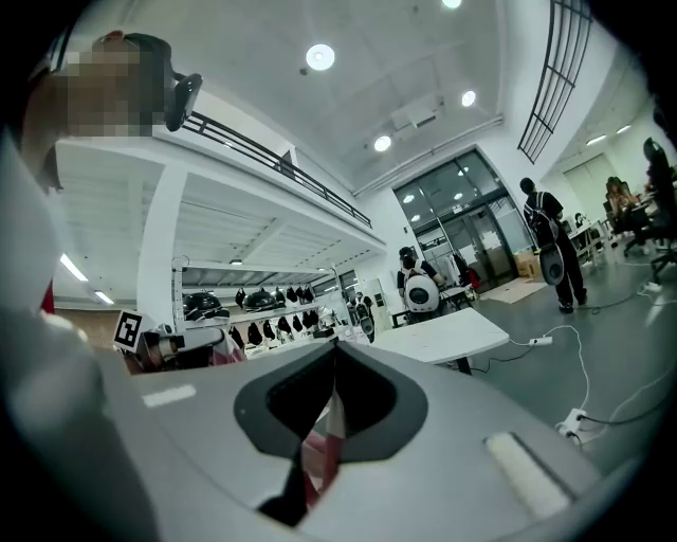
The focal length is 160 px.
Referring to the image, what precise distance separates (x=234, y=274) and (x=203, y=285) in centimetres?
45.2

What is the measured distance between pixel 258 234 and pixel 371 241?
288.1cm

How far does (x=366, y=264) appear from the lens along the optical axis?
576.5 centimetres

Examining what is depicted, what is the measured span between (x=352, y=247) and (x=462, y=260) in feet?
10.950

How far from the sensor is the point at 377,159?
529.0 cm

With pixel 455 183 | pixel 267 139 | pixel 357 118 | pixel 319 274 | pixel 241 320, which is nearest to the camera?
pixel 241 320

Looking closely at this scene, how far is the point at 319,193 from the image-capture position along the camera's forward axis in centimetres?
359.0

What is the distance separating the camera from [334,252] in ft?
15.694

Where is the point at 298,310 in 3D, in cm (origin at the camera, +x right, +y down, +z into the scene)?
(-42.2, 47.2, 161.2)

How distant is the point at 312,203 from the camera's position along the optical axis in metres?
2.492

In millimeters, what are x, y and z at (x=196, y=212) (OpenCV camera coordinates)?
(-1968, -735, 1707)

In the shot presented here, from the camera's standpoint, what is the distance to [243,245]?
286.4cm

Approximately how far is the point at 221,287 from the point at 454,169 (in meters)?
7.151

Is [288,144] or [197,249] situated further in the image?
[288,144]

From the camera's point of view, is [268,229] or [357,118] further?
[357,118]

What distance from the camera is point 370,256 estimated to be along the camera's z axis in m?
5.645

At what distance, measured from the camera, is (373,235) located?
14.743 ft
